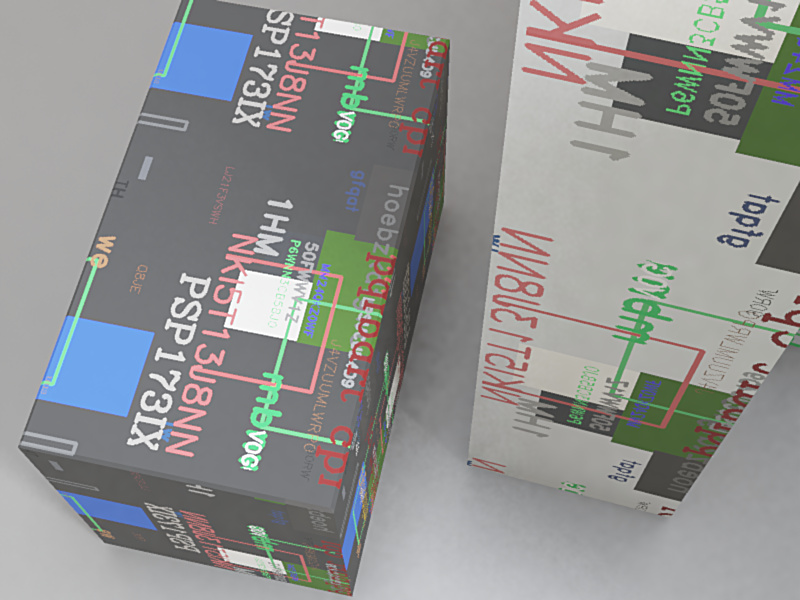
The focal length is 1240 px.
From point column 363, row 106, how far is the box located at column 252, row 296? I need it in cm. -> about 5.3 centimetres
the depth at point column 720, row 43? I need it in cm. -> about 15.1 centimetres
Is point column 777, row 270 farther from the camera than the box located at column 252, row 296, or is it the other way around? -> the box located at column 252, row 296
